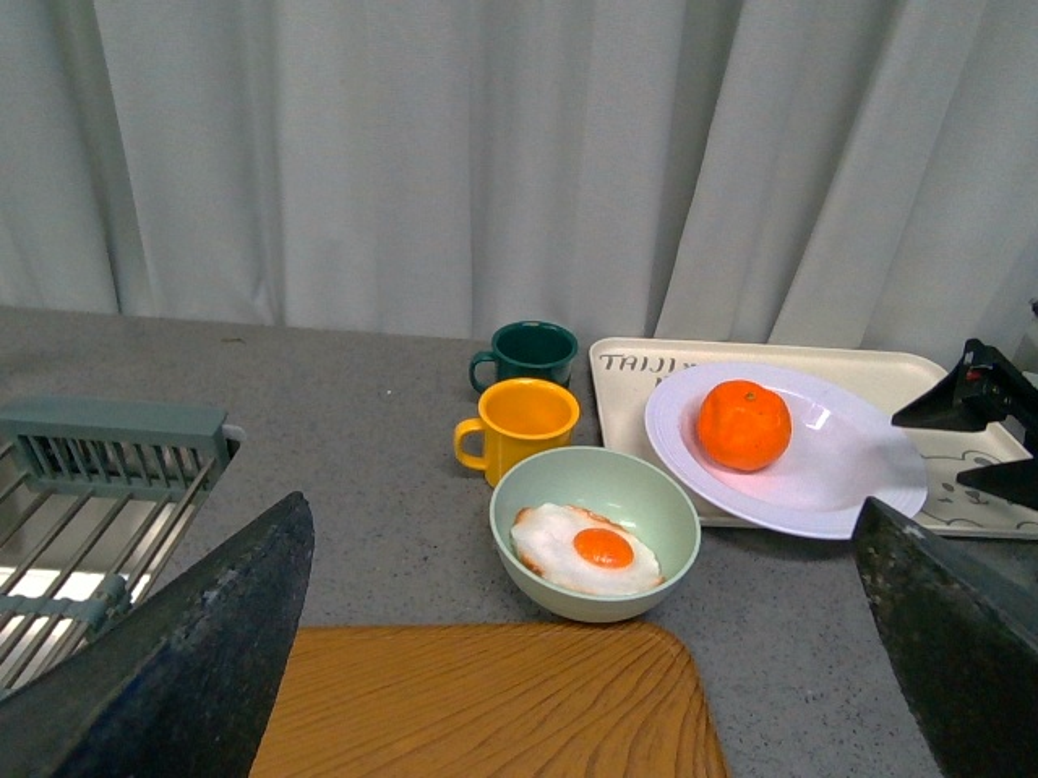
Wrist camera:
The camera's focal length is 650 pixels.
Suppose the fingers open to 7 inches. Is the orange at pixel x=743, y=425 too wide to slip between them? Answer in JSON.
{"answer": false}
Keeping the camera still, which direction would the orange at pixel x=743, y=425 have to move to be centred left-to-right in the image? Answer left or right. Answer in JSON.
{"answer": "left"}
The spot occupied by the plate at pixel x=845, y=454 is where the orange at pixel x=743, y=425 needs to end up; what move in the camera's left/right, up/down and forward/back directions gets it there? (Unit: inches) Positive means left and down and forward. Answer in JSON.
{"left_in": -4.3, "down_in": 1.1, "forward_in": 2.1}
